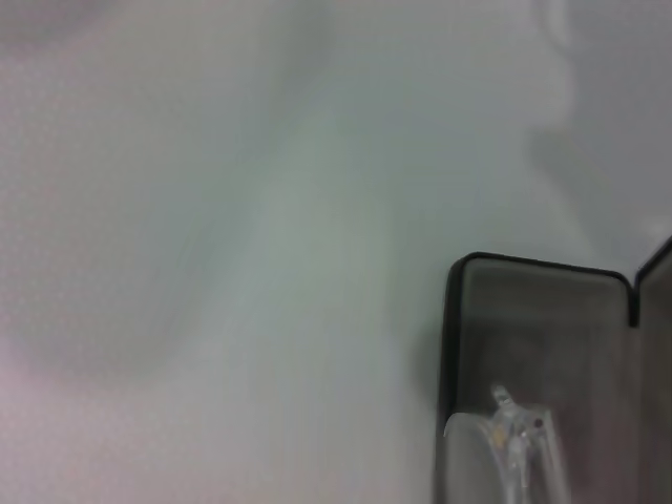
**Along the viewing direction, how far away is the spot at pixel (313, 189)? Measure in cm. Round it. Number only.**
25

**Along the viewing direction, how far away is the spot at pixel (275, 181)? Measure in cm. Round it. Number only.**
25

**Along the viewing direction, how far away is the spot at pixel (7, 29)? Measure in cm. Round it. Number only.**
23

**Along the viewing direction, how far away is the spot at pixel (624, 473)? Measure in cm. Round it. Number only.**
25

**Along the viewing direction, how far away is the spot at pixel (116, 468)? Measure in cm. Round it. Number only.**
22

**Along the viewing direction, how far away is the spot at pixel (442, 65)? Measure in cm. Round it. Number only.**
26

